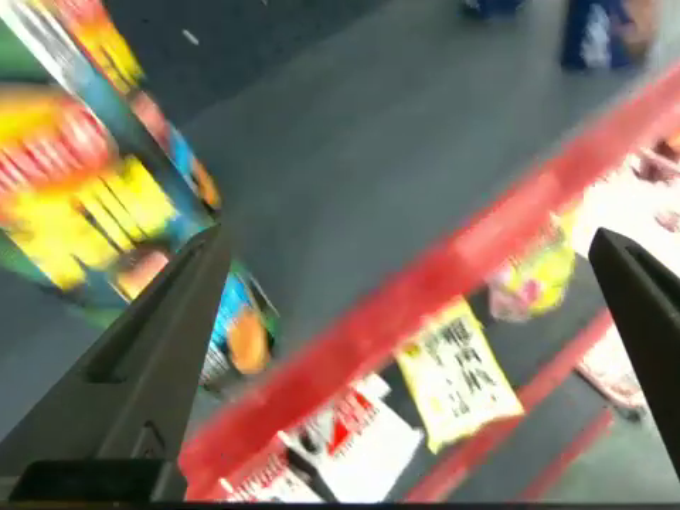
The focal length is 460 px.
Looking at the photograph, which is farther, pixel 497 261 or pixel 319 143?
pixel 319 143

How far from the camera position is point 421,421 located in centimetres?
61.2

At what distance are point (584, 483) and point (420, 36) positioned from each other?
96.5 cm

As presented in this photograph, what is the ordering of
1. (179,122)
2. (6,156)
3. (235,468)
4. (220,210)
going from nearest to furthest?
(6,156) < (235,468) < (220,210) < (179,122)

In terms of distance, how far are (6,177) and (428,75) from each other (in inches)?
12.81

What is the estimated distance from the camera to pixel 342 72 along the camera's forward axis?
43.7 cm

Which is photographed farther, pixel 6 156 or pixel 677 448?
pixel 6 156

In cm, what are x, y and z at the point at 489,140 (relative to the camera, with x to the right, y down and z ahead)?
(10.3, -7.8, 31.2)

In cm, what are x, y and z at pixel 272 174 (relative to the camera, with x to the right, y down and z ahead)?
(-5.0, -6.1, 36.1)

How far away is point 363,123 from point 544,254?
0.36 m

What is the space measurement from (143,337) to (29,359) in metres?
0.28

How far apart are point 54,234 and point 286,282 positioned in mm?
141

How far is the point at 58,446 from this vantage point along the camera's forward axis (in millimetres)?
70

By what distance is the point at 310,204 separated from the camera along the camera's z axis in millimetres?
326

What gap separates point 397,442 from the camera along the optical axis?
59.4 cm

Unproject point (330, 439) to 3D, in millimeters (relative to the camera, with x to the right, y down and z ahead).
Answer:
(-10, 239, 599)

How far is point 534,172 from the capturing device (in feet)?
0.94

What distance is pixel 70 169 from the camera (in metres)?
0.15

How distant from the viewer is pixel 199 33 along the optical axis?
0.43 metres

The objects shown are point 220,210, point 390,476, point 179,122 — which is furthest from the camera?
point 390,476

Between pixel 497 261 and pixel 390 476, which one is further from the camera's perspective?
pixel 390 476

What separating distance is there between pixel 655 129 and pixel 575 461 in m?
0.88

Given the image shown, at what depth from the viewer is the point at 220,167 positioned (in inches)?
15.37
